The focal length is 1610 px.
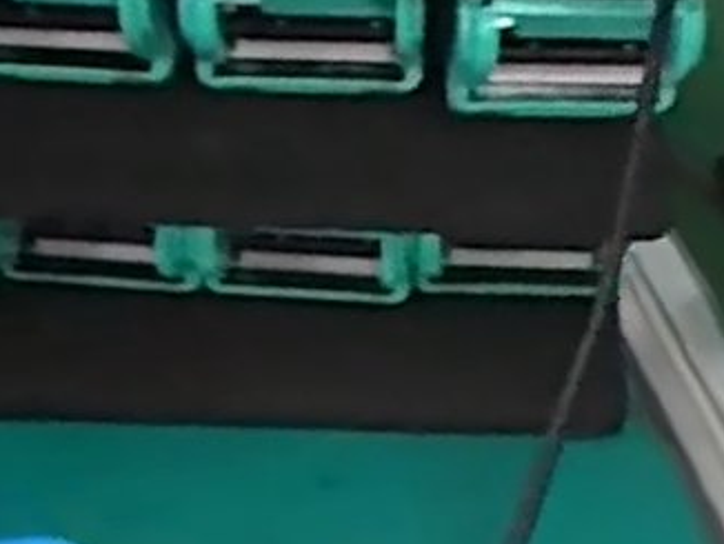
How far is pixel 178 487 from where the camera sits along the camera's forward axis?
0.577 metres

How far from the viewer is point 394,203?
519mm

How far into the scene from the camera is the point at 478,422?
57.9cm

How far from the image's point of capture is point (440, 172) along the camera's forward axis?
1.745 ft

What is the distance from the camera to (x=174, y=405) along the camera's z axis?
1.933 feet

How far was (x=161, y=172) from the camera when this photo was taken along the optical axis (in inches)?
20.41

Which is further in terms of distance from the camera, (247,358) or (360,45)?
(247,358)

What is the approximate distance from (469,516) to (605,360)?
77 millimetres

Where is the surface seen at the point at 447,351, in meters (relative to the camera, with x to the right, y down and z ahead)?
(0.032, 0.030, 0.597)

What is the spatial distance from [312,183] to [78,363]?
0.133 metres

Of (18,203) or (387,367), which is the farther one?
(387,367)

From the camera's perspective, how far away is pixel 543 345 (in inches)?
23.40

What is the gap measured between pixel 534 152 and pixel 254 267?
0.121 m

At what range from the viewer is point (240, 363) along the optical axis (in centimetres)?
59.8

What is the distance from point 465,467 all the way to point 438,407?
0.078ft

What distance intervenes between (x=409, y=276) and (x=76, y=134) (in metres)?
0.131

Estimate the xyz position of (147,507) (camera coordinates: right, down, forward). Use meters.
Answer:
(-0.074, 0.081, 0.575)

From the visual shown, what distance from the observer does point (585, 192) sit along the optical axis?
1.746 feet

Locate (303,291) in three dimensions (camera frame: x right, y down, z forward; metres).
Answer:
(-0.022, 0.007, 0.602)

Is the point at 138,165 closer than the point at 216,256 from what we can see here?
Yes

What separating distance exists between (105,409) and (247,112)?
0.121 m
